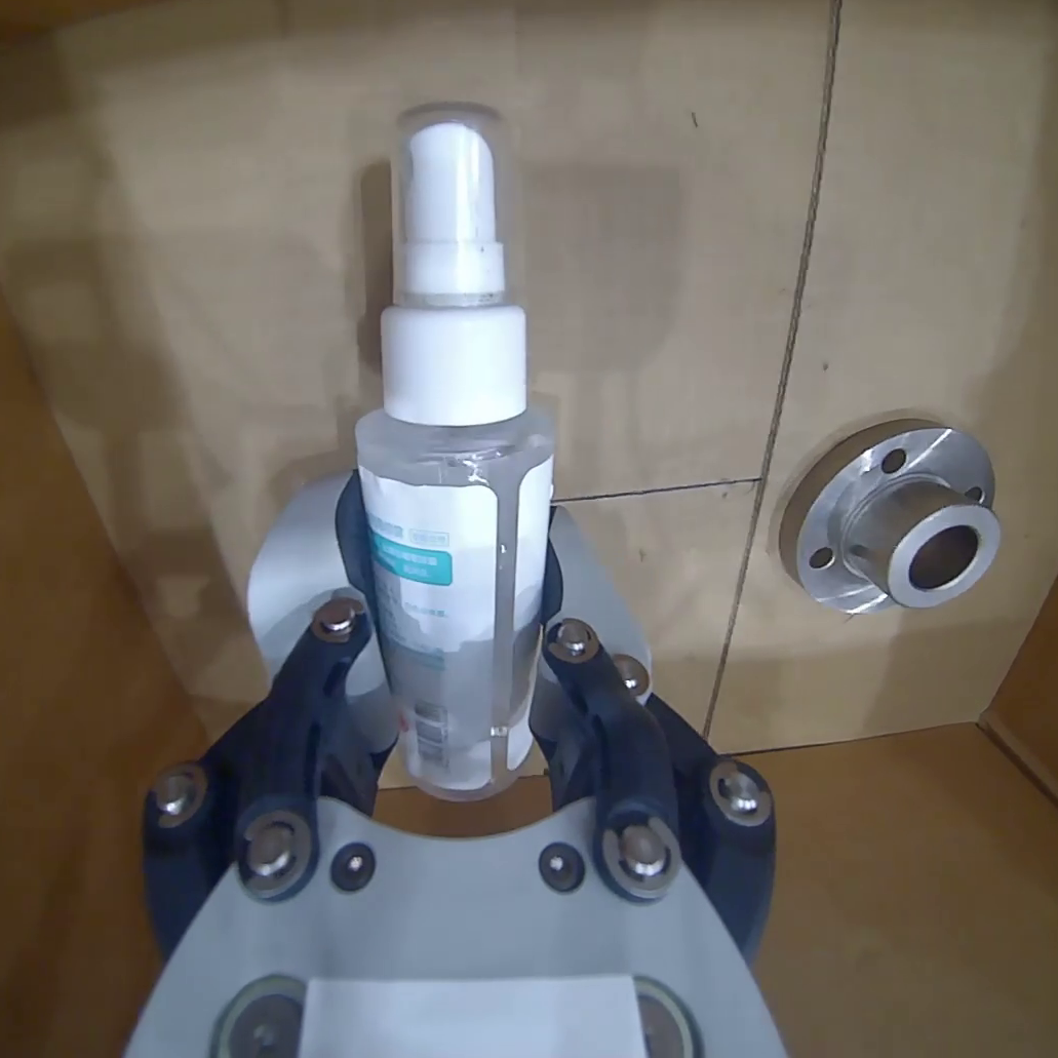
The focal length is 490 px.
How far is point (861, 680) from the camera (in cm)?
20.1
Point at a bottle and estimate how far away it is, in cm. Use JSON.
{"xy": [457, 458], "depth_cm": 9.3}
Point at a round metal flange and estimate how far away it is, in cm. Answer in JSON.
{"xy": [890, 521], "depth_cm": 14.8}
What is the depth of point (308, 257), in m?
0.13
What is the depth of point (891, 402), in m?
0.15
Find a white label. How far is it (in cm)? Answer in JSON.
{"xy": [434, 537], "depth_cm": 9.9}
